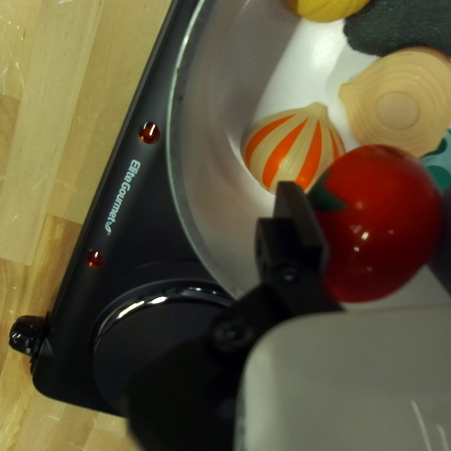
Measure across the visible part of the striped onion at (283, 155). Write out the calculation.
Physical span ≈ 4.7 cm
Edges: (249, 172), (336, 130)
Span in the image = √((336 − 249)² + (172 − 130)²) = 97 px
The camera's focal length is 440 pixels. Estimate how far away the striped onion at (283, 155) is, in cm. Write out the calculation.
Distance = focal length × physical span / span in the image = 440 × 4.7 / 97 = 21.3 cm
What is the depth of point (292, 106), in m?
0.223
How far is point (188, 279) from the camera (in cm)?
30.1
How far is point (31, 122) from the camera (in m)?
0.307
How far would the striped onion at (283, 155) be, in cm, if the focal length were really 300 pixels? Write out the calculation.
Distance = focal length × physical span / span in the image = 300 × 4.7 / 97 = 14.5 cm
